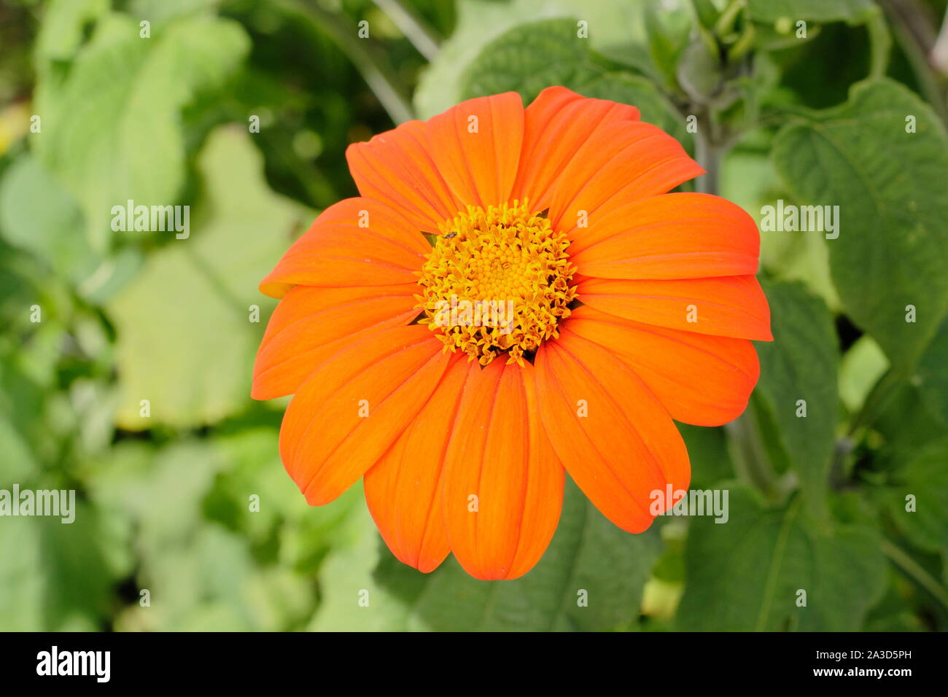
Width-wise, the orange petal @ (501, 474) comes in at 16 mm.
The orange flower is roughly 73 mm across.
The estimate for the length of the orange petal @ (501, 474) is 30 mm.
